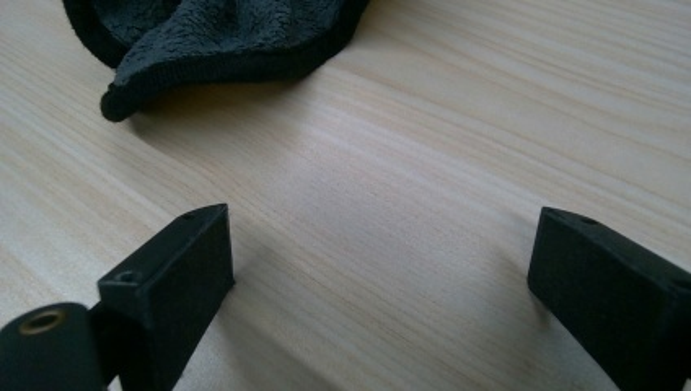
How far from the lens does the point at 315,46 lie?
0.138m

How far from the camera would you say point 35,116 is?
0.422 feet

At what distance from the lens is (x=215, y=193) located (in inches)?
4.47

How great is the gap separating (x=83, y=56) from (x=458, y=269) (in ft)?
0.543

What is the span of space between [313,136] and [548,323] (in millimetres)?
91

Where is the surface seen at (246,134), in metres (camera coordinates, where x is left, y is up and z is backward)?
(0.035, 0.022, -0.125)

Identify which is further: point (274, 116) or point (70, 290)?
point (274, 116)

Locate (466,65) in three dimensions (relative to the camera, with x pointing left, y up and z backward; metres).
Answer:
(-0.049, 0.052, -0.141)

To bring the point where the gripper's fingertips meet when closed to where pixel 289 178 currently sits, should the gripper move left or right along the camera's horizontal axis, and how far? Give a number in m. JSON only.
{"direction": "left", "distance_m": 0.027}

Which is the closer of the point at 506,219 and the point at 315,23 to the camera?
the point at 506,219

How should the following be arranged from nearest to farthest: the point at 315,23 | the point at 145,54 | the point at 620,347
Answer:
the point at 620,347
the point at 145,54
the point at 315,23

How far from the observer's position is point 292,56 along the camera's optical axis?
0.133m

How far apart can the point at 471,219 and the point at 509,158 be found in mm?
28

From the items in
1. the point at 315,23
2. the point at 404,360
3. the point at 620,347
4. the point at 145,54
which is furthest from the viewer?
the point at 315,23

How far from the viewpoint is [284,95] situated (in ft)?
0.440

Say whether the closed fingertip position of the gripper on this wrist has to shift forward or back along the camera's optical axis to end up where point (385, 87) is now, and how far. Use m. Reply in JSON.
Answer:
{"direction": "forward", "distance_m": 0.024}

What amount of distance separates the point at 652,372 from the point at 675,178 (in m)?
0.089

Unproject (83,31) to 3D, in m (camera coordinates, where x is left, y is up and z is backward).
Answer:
(0.092, 0.058, -0.124)

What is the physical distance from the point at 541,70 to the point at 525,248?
0.258 ft

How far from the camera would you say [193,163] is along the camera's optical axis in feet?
0.390

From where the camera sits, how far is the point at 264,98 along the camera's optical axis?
13.3 cm

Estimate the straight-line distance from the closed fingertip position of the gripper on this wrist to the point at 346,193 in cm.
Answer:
1.1

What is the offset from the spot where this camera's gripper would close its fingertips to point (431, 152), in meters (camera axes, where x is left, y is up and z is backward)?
(-0.021, 0.021, -0.009)

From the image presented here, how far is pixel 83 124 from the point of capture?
0.127m

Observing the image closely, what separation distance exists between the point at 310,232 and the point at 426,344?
0.147ft

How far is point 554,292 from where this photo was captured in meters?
0.078

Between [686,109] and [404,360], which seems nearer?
[404,360]
